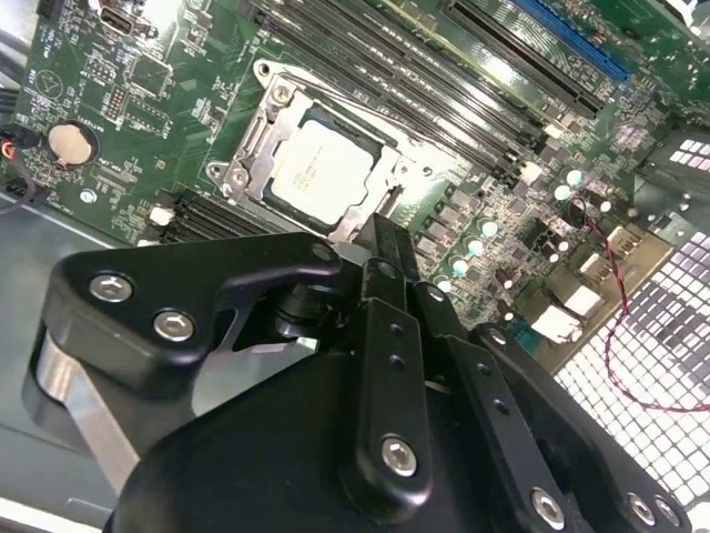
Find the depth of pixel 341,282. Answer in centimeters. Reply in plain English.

In this image, the depth of pixel 341,282 is roughly 11.5 cm.

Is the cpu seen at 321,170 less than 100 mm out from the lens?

No

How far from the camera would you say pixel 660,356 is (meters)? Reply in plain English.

Pixel 660,356 has a depth from the camera of 0.196 m.

